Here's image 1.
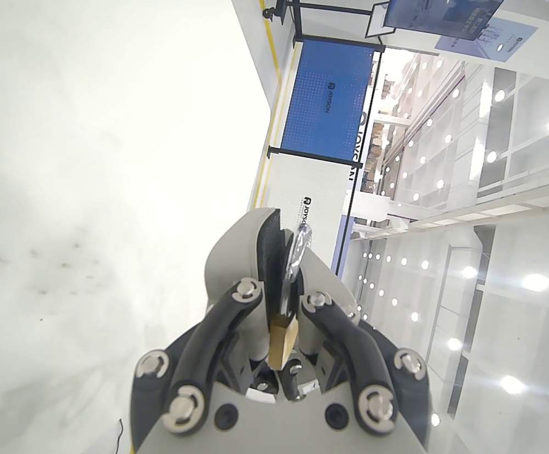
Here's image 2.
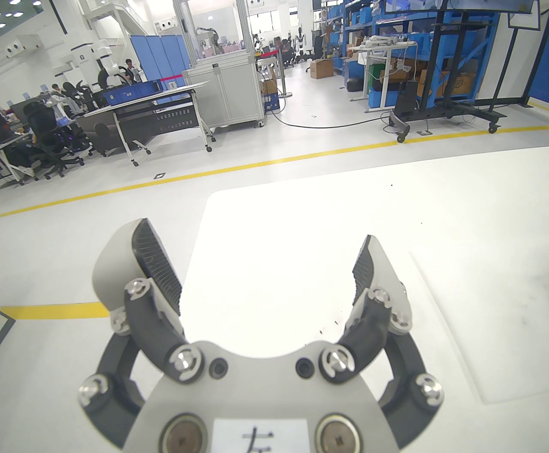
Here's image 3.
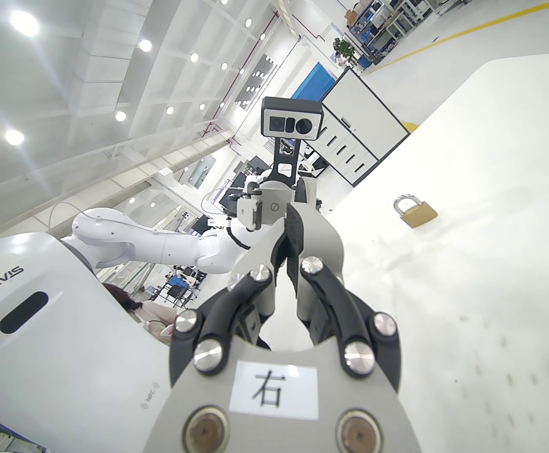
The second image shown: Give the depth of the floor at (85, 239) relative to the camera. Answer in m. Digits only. 1.68
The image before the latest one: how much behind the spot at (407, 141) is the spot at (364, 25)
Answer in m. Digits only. 1.24
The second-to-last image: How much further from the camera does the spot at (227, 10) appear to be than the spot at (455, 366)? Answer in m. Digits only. 2.04
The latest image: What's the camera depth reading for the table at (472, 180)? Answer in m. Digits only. 0.30
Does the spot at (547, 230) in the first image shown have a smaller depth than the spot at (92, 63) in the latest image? no
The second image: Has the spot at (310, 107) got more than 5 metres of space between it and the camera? no
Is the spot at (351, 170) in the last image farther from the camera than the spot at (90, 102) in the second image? no
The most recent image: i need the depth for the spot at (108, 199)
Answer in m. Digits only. 3.67
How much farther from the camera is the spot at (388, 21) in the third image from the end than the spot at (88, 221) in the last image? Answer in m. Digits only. 1.65
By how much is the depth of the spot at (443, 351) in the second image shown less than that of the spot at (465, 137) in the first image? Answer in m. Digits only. 6.38
